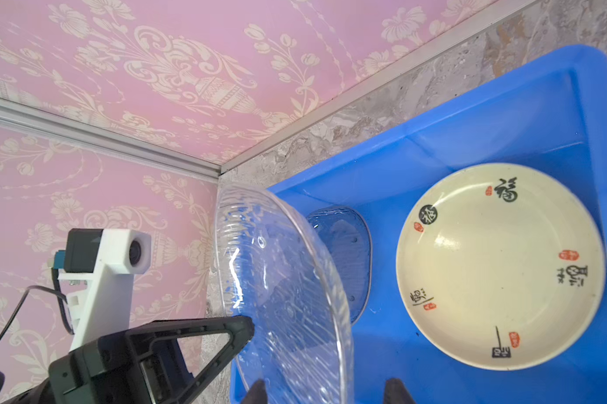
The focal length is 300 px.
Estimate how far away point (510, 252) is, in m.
0.232
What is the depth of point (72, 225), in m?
0.600
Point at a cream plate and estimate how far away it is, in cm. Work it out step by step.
Pixel: (499, 265)
Opposite edges: (500, 163), (500, 370)
Apparent size = 370 - 163 = 207 px
Physical size ≈ 14.9 cm
Depth = focal length × physical size / apparent size = 300 × 14.9 / 207 = 21.6 cm
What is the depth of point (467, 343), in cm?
23.7
